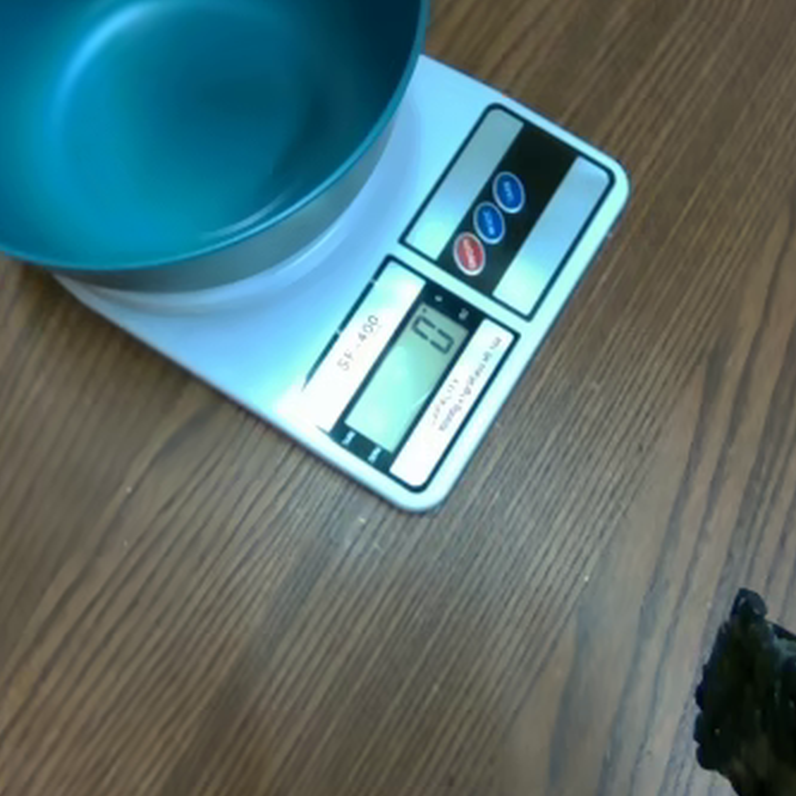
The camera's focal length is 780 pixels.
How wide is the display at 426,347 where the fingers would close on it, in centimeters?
Approximately 2.1 centimeters.

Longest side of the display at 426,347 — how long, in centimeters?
close to 5.1 centimeters

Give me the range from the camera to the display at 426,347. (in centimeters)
Close to 27.6 centimeters.

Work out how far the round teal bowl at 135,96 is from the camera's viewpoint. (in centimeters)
28.9 centimeters from the camera.

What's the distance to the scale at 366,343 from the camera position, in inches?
I'd estimate 10.9 inches.

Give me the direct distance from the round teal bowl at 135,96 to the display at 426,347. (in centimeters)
roughly 14.4 centimeters

